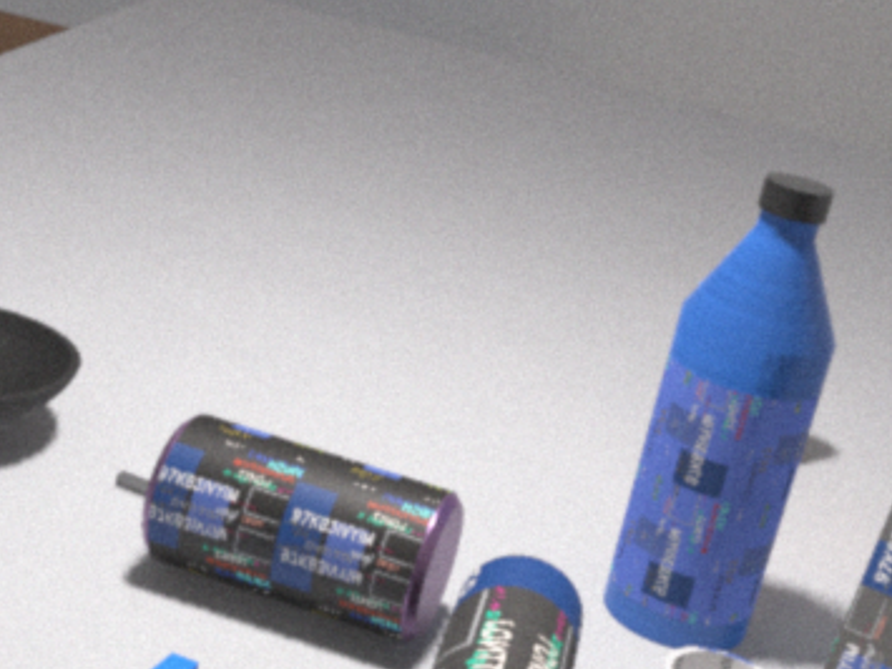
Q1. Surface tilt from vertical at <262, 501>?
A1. 35°

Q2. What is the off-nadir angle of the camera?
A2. 71°

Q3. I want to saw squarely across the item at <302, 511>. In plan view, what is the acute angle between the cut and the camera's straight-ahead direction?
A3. 17°

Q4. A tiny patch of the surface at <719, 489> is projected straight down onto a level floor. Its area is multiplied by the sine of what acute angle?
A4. 0°

